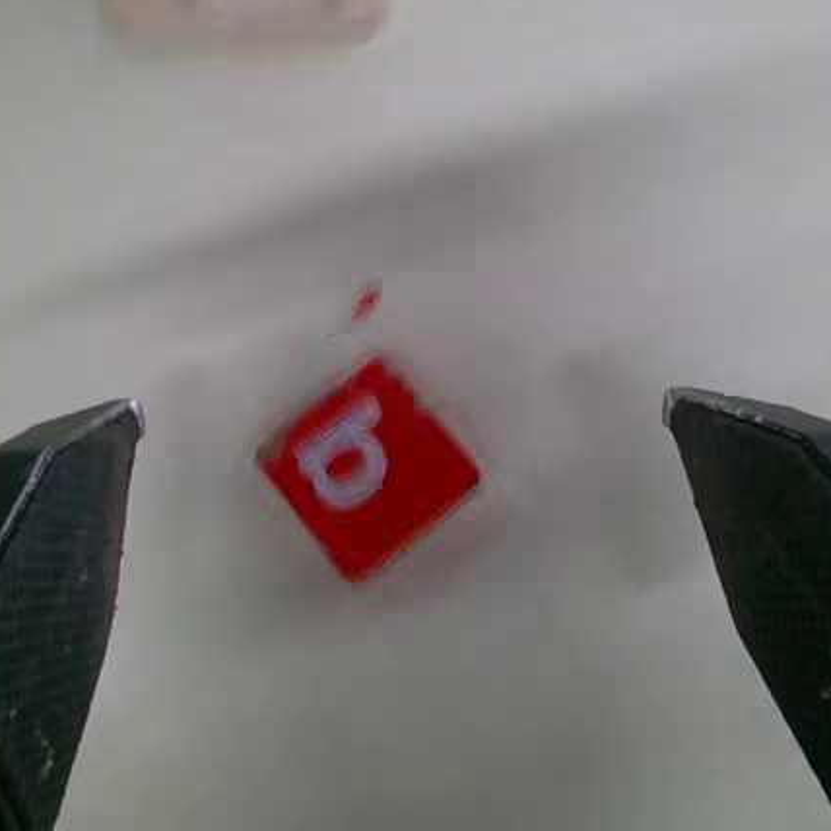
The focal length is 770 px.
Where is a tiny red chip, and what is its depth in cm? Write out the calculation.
Pixel: (365, 466)
Edge pixels: (318, 403), (421, 535)
Size in pixels = √((421 − 318)² + (535 − 403)²) = 167 px
Real size ≈ 2.9 cm
Distance = focal length × real size / size in pixels = 770 × 2.9 / 167 = 13.4 cm
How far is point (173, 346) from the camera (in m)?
0.14
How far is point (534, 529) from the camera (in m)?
0.13
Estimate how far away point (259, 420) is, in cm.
13.5
